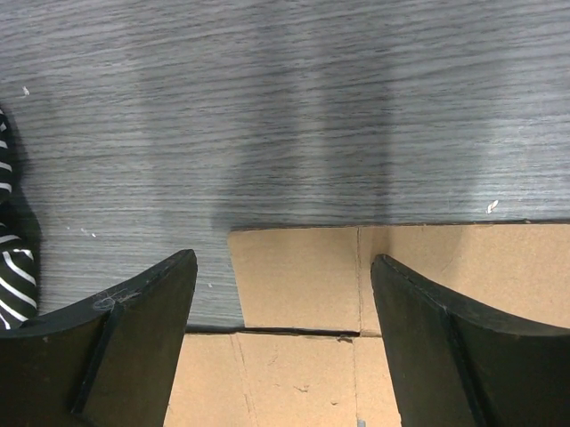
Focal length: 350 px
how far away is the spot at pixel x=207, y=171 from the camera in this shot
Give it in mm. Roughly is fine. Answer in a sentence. Measured from the camera, the spot at pixel x=207, y=171 is 151 millimeters away.
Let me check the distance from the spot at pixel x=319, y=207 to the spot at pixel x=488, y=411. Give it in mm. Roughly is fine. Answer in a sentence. The estimated distance from the spot at pixel x=488, y=411 to the spot at pixel x=319, y=207 is 93 millimeters.
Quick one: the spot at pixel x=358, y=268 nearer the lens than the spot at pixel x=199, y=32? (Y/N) N
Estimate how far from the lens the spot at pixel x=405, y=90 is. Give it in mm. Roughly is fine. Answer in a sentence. The spot at pixel x=405, y=90 is at a depth of 122 millimeters.
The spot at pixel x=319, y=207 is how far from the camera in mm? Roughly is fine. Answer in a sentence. The distance from the camera to the spot at pixel x=319, y=207 comes out to 148 millimeters.
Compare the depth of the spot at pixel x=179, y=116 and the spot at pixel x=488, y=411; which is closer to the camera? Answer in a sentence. Between the spot at pixel x=179, y=116 and the spot at pixel x=488, y=411, the one more in the foreground is the spot at pixel x=488, y=411.
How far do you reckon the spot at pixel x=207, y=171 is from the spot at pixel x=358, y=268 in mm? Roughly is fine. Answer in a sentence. The distance separating the spot at pixel x=207, y=171 and the spot at pixel x=358, y=268 is roughly 79 millimeters.
